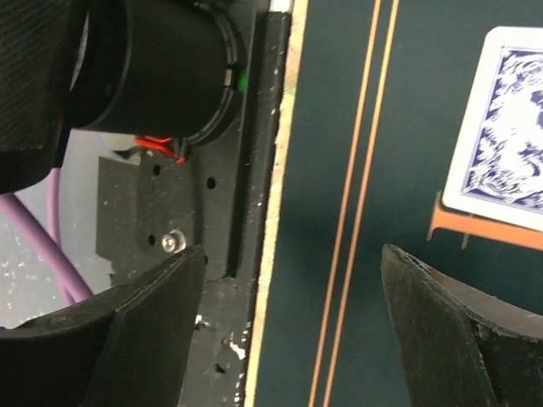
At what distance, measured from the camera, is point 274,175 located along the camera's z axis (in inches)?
6.95

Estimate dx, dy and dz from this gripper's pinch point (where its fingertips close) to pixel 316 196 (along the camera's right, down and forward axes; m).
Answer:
(0.013, -0.031, 0.017)

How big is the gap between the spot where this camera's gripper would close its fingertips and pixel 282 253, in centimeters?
3.0

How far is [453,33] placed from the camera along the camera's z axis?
0.128m

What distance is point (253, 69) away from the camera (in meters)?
0.169

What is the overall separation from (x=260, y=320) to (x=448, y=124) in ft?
0.414

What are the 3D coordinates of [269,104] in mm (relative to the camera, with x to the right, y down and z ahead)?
(-1, -46, 172)

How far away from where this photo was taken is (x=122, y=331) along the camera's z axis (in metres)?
0.080

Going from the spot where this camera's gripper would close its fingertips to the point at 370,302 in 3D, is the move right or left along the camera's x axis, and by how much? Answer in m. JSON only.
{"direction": "right", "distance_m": 0.035}

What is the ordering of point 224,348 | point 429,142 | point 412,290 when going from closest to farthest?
point 412,290
point 429,142
point 224,348

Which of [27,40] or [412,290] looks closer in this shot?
[27,40]

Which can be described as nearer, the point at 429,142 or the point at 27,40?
the point at 27,40

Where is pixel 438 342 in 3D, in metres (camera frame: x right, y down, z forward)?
(0.042, 0.035, 0.089)

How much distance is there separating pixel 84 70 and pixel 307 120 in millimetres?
87

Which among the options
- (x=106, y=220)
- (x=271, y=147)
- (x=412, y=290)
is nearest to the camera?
(x=412, y=290)

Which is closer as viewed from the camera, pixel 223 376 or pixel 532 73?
pixel 532 73

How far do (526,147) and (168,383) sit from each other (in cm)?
13.7

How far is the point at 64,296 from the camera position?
272mm

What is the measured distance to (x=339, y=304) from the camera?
16.2 centimetres

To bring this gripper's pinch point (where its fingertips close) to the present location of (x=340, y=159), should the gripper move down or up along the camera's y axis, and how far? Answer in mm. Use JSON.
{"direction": "up", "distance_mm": 47}

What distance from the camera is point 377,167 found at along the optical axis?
148mm

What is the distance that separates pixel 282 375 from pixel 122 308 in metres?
0.122

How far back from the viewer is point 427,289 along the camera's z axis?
9.6 cm

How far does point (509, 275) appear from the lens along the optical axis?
0.406 feet

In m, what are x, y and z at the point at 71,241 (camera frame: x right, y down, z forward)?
(-0.142, 0.027, 0.269)

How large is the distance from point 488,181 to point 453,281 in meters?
0.046

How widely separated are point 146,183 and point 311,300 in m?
0.114
